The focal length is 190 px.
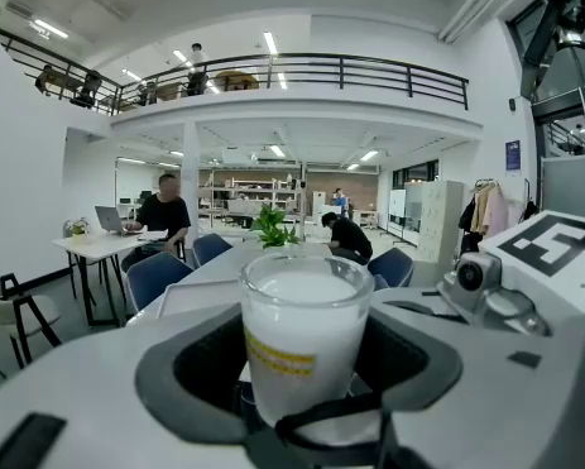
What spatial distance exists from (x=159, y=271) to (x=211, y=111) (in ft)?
10.408

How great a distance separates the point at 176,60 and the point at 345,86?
6.026 meters

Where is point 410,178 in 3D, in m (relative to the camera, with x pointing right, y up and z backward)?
(3.688, 1.689, -5.205)

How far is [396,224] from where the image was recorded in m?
5.614

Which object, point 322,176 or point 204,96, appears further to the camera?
point 322,176

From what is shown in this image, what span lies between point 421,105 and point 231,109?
320.9 centimetres

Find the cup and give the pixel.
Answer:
[302, 330]

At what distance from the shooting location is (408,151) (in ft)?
15.233

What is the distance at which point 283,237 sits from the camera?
39.78 inches

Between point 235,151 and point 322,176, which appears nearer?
point 235,151

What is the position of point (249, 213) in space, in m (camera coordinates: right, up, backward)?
(-0.733, 0.359, -3.192)

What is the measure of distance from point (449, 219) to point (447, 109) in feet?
6.976

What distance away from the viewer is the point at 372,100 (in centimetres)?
241.7

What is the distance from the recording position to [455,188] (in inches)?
119.62

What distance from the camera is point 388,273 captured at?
1.000m

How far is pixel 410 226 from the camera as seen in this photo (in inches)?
201.41

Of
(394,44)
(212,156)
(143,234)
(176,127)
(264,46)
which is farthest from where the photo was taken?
(212,156)

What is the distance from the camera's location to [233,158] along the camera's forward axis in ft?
9.702
